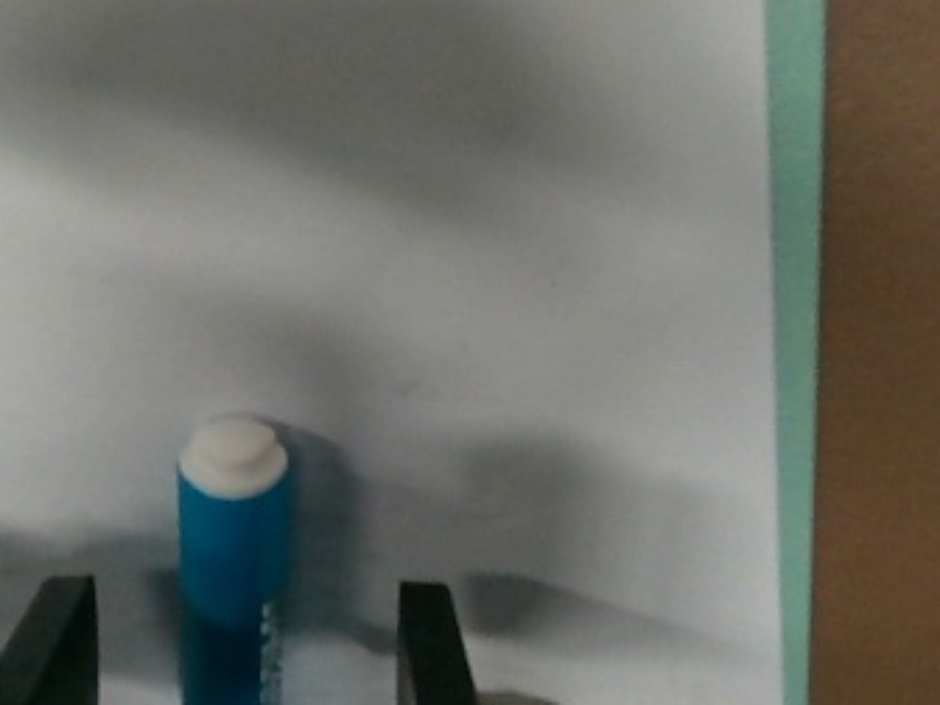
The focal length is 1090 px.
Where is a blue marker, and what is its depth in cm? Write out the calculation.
Pixel: (233, 463)
Edge pixels: (183, 667), (278, 667)
Apparent size = 278 − 183 = 95 px
Actual size ≈ 1.4 cm
Distance = focal length × actual size / apparent size = 1090 × 1.4 / 95 = 16.1 cm
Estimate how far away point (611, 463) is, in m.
0.159
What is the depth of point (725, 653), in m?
0.170
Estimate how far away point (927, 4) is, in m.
0.139
